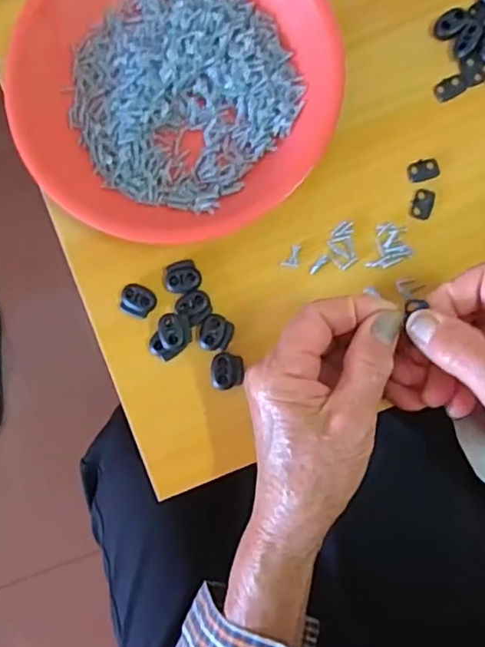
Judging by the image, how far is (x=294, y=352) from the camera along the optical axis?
0.30 meters

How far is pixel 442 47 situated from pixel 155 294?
0.23 metres

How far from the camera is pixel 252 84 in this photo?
376mm

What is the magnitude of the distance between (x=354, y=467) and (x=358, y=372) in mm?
47

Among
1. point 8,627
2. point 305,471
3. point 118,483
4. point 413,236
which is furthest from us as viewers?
point 8,627

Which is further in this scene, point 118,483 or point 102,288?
point 118,483

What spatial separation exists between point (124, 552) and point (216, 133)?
291 mm

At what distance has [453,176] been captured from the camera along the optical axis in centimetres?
36.9

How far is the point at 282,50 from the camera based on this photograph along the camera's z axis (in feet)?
1.24

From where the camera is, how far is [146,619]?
1.362 feet

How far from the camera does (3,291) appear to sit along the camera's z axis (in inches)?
35.09

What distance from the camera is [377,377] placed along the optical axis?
296 mm

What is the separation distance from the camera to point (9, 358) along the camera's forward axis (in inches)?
34.93

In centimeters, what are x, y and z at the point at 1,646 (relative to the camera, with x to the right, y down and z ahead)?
(-33.2, 44.8, 82.4)

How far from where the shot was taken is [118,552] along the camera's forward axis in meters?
0.43

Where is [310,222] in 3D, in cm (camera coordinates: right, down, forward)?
(4.2, -6.0, 37.0)

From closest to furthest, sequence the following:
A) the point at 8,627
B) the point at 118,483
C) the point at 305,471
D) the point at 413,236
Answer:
the point at 305,471, the point at 413,236, the point at 118,483, the point at 8,627

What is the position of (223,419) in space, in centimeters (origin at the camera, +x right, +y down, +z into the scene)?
(-1.1, 5.9, 36.4)

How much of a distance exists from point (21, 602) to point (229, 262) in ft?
2.33

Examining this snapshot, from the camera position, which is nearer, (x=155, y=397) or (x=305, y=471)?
(x=305, y=471)

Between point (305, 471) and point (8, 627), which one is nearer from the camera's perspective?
point (305, 471)

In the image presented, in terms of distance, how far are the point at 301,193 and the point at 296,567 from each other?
21.5cm

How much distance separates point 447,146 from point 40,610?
81.6cm
